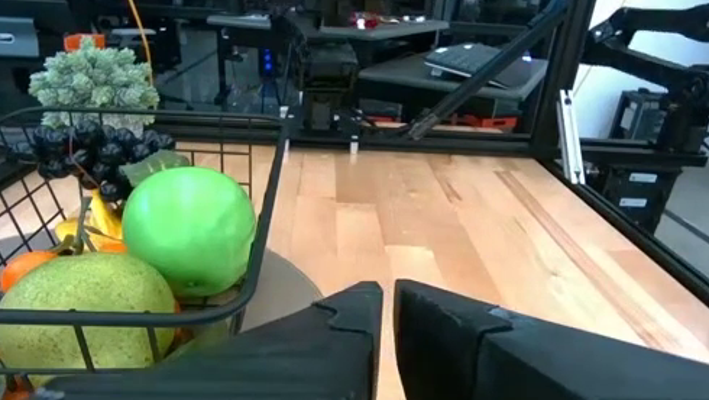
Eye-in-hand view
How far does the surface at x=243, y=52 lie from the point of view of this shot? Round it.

~192cm.

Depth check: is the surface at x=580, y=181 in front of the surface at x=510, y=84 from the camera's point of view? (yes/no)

Yes.

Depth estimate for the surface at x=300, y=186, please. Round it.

~62cm.

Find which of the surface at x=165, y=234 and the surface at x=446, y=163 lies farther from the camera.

The surface at x=446, y=163.

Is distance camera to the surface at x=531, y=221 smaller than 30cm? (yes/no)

No.

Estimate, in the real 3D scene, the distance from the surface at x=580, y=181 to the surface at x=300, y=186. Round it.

~42cm.

